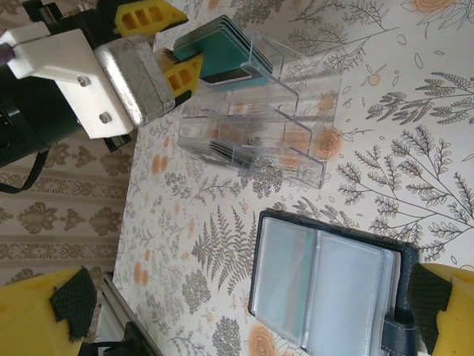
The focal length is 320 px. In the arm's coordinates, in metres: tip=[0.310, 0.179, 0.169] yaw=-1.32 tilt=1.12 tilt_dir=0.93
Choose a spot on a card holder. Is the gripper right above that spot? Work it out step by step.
Card holder: at (336, 290)
Going straight down, the gripper lands at: (466, 271)
Gap right in the image: about -0.087 m
Gap up in the image: about -0.012 m
Image right, in the arm's axes = (cos(yaw), sin(yaw)) = (cos(-1.32), sin(-1.32)) = (0.248, -0.969)
Image up, in the arm's axes = (-sin(yaw), cos(yaw)) = (0.969, 0.248)
Move = gap right * image right + gap up * image up = -0.087 * (0.248, -0.969) + (-0.012) * (0.969, 0.248) = (-0.033, 0.081) m
Goal = tip + move = (0.310, 0.179) + (-0.033, 0.081) = (0.277, 0.260) m
Distance to move = sqrt((-0.033)^2 + 0.081^2) = 0.087 m
Lined up (within 0.02 m)? 0.087 >= 0.02, so no
